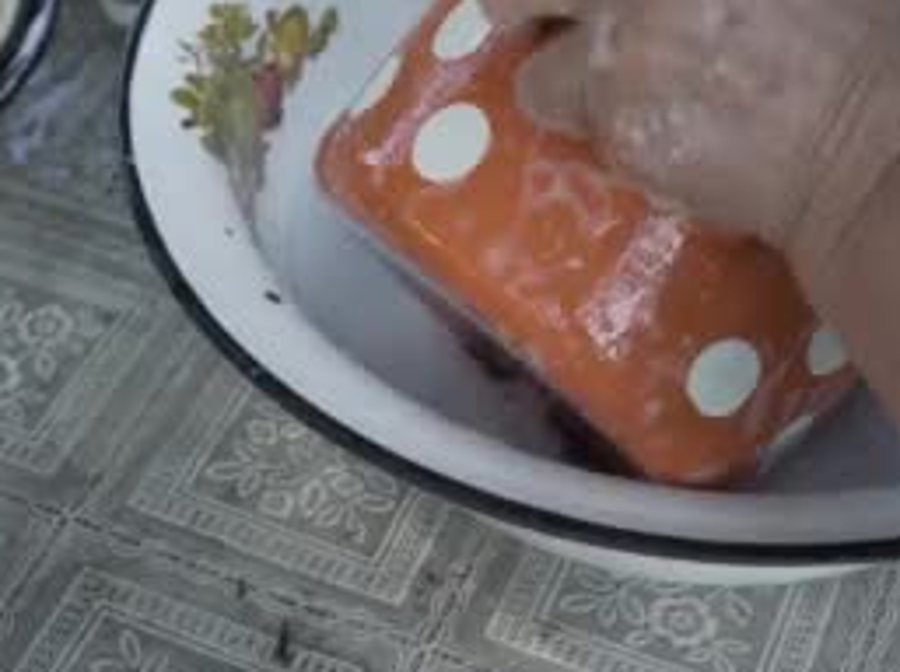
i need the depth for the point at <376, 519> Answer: Roughly 101 cm.
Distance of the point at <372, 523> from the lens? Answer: Roughly 101 cm.
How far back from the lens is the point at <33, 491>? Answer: Roughly 102 cm.
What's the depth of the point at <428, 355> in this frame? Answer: Roughly 102 cm.
